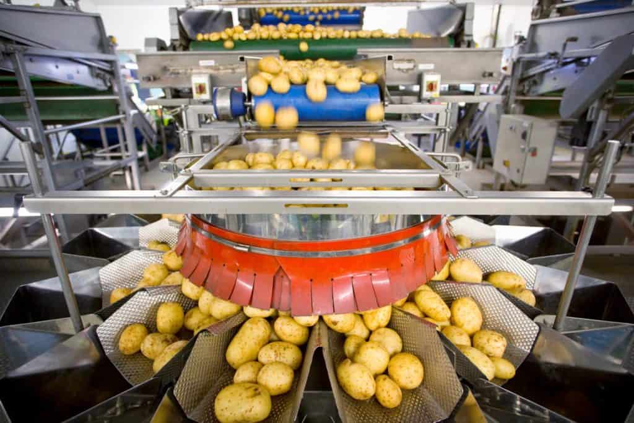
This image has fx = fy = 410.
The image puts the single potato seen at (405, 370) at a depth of 72.9 centimetres.
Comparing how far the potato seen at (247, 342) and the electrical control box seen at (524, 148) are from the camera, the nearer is the potato.
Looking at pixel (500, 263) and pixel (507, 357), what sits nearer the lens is pixel (507, 357).
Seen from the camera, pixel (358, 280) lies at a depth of 75.7 centimetres.
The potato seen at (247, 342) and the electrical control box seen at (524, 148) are 173.5 centimetres apart.
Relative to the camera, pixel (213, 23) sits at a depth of 221.8 centimetres.
